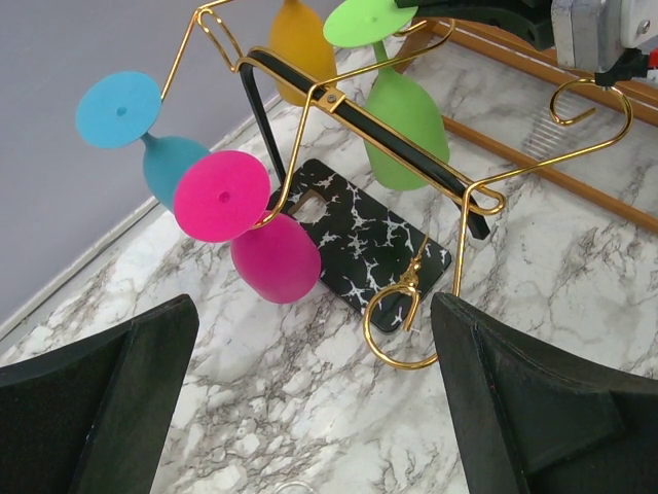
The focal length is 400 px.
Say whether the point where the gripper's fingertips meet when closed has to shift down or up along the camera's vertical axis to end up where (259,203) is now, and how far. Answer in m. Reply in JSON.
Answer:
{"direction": "up", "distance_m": 0.053}

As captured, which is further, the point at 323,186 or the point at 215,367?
the point at 323,186

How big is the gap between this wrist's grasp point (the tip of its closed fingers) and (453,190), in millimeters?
172

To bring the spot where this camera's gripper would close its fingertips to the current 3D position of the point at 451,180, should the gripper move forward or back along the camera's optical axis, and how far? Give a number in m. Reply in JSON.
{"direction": "forward", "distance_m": 0.132}

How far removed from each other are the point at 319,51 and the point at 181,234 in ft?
1.09

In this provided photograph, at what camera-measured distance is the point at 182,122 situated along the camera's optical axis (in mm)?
607

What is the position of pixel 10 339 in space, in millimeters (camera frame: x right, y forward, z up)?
(-466, 577, -125)

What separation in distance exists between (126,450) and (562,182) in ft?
1.98

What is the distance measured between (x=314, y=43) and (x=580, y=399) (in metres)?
0.46

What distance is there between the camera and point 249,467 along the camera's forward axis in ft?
1.56

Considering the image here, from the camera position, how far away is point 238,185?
0.30 m

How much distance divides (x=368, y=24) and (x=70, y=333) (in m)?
0.56

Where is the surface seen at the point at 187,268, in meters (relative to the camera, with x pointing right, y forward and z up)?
(-0.212, 0.588, -0.023)

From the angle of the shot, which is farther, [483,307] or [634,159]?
[634,159]

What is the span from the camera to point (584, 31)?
181mm

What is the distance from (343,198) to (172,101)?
0.925 feet

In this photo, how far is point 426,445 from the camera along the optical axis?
466mm

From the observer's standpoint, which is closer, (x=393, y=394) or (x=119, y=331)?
(x=119, y=331)

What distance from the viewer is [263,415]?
1.635 ft

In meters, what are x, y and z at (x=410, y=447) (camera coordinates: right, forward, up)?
(0.091, 0.468, -0.227)

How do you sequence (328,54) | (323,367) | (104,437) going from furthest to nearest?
(323,367) > (328,54) > (104,437)

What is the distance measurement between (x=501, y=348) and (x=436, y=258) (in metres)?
0.45

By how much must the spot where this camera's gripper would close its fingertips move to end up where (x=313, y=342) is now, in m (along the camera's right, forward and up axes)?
(-0.019, 0.378, -0.098)

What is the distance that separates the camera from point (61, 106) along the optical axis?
18.39 inches

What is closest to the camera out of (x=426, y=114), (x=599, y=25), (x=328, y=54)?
(x=599, y=25)

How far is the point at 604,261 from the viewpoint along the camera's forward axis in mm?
527

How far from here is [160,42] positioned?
506mm
